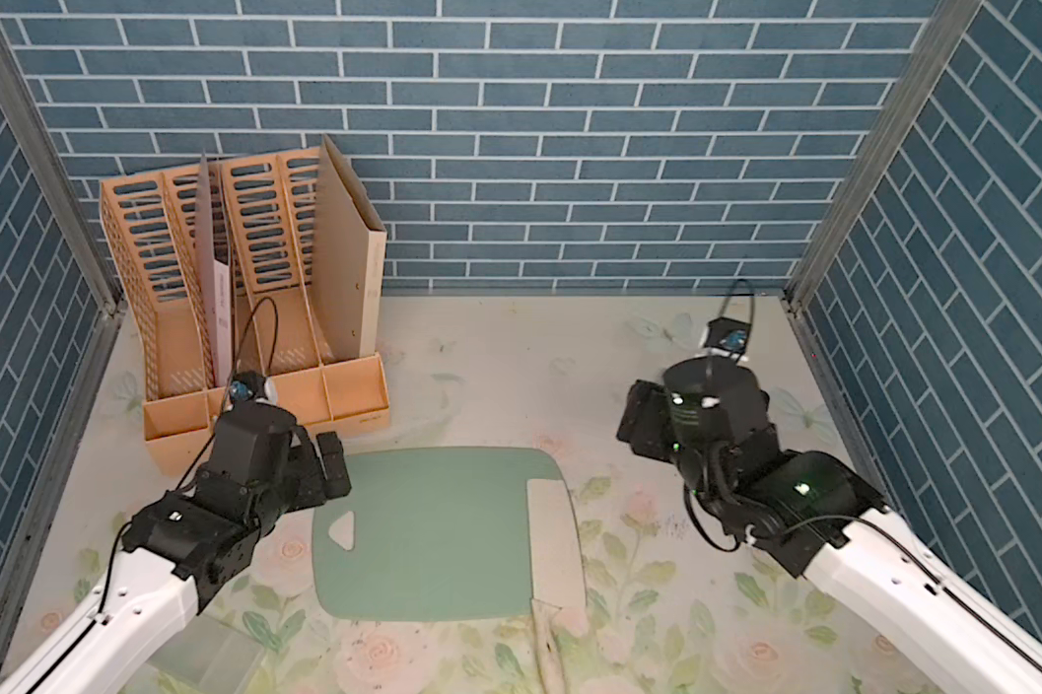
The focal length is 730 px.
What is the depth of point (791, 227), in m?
1.17
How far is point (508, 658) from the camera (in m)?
0.85
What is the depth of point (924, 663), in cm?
47.0
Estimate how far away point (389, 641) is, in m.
0.87
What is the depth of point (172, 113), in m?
1.02
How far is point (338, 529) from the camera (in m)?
0.96
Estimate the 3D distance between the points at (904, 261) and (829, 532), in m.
0.69
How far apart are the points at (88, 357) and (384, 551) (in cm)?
63.2
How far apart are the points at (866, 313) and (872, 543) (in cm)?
73.7
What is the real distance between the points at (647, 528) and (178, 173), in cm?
80.5
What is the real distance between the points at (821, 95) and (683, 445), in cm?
68.3
